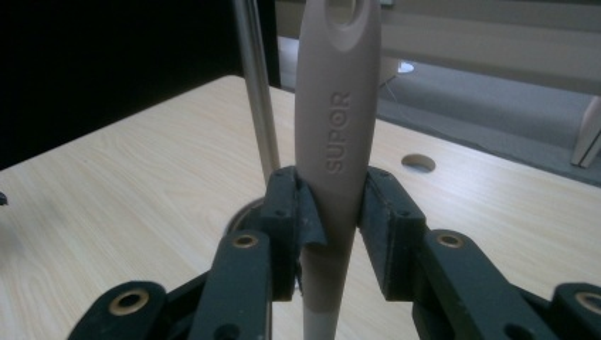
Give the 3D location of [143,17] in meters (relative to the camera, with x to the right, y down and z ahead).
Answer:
(-0.487, -0.480, 0.957)

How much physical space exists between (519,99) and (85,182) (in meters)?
2.19

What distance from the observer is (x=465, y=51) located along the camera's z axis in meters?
1.39

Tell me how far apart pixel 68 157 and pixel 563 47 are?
1.64 metres

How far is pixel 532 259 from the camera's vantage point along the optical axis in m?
0.33

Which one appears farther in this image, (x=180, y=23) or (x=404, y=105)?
(x=404, y=105)

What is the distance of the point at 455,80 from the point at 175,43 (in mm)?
1806

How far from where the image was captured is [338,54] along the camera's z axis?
0.08 meters

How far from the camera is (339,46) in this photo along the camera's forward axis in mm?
75

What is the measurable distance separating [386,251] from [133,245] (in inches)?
14.96

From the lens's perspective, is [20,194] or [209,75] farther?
[209,75]

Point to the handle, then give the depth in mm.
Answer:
[333,142], 86 mm

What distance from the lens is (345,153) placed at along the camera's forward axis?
0.09 m

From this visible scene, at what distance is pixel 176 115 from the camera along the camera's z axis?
62.6 cm

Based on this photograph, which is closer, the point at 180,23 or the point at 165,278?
the point at 165,278

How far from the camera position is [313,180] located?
0.09 m

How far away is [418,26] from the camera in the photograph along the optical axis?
57.08 inches

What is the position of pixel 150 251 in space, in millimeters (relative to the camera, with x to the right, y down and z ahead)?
(-177, 97, 367)
